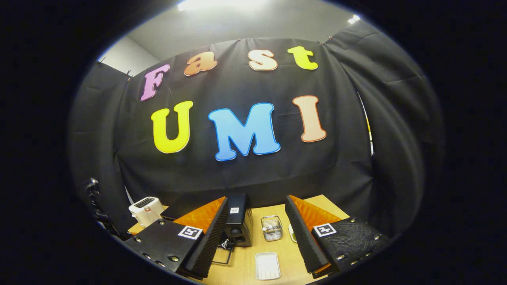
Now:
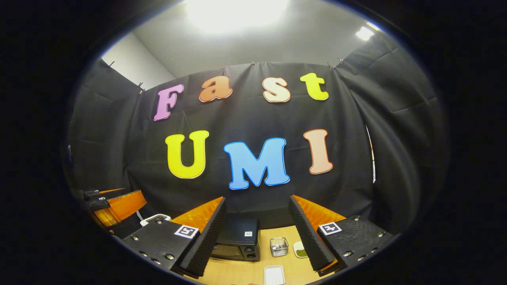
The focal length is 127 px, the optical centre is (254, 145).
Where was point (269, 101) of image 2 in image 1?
[255, 70]
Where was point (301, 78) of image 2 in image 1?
[288, 50]
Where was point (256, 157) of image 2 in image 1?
[243, 124]
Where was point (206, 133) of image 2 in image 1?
[191, 103]
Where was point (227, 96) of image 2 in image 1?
[212, 68]
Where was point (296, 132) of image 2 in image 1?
[285, 98]
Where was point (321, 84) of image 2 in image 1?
[309, 56]
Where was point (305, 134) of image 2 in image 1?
[294, 100]
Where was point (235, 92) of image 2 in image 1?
[220, 64]
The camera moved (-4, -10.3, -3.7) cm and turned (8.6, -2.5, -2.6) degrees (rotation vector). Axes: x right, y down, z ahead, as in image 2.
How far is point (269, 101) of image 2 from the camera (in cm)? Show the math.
Match in image 1: (255, 70)
Lens distortion: too large to triangulate
Estimated depth ≈ 75.5 cm
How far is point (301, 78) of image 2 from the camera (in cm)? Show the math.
Match in image 1: (288, 50)
Lens distortion: too large to triangulate
Estimated depth ≈ 78.8 cm
